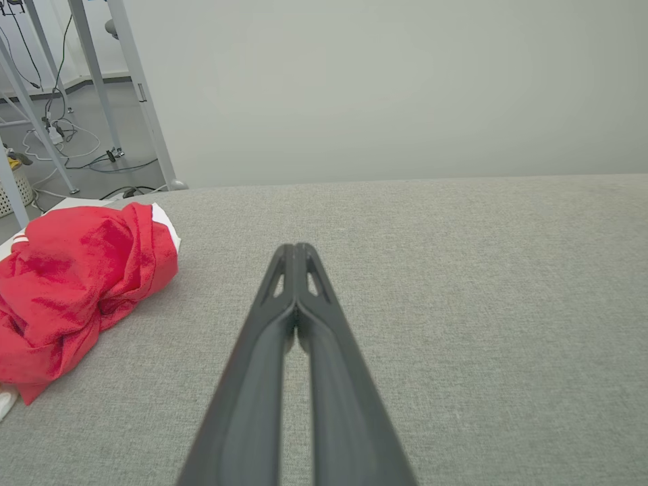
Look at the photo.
farther one between the spot at <28, 140> and the spot at <128, 368>: The spot at <28, 140>.
measured depth of the spot at <537, 129>: 0.645m.
measured depth of the spot at <643, 376>: 0.239m.
viewer distance to the spot at <473, 388>: 0.232m.
nearer item, the spot at <59, 445> vs the spot at <252, 226>: The spot at <59, 445>.
distance from the spot at <537, 129> to the spot at <59, 445>: 0.803m.
